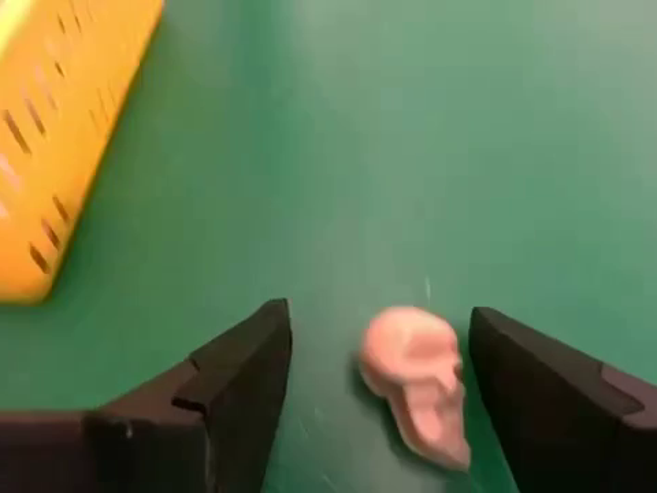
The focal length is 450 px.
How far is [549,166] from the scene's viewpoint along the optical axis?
0.138m

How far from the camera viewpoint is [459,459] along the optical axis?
0.092 m

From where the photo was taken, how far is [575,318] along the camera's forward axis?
113mm

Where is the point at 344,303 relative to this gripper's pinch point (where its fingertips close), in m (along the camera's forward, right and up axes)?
(0.007, -0.010, 0.005)

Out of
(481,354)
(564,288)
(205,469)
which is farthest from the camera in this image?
(564,288)

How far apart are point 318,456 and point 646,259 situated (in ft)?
0.341

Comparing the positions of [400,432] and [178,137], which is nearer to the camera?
[400,432]

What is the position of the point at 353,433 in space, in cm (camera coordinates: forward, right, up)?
(10.0, 0.6, -4.2)

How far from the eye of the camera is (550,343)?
8.0 cm

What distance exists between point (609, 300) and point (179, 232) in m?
0.119

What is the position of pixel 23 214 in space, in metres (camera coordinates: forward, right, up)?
(0.103, -0.070, 0.007)

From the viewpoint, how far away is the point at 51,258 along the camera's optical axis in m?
0.113

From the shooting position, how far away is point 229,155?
0.464 ft

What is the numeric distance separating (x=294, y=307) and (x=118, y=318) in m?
0.045

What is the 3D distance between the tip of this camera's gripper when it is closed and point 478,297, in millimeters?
28

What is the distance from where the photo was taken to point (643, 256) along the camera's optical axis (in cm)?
12.1

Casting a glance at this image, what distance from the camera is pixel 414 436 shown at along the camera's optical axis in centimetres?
9.3

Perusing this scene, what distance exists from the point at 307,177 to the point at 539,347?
84 mm

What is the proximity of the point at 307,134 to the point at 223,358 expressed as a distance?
0.091 meters

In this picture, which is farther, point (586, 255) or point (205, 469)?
point (586, 255)

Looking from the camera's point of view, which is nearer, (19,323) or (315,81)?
(19,323)

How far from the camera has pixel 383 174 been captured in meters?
0.137

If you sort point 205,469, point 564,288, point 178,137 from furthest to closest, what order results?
point 178,137 > point 564,288 > point 205,469

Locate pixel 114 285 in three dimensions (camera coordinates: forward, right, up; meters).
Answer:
(0.119, -0.057, -0.010)

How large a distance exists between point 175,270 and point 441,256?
0.238ft

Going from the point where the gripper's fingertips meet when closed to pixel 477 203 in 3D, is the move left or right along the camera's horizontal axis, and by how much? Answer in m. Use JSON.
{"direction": "right", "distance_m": 0.031}

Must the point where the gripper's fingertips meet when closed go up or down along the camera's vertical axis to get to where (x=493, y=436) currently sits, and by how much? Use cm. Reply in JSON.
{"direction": "down", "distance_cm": 2.4}
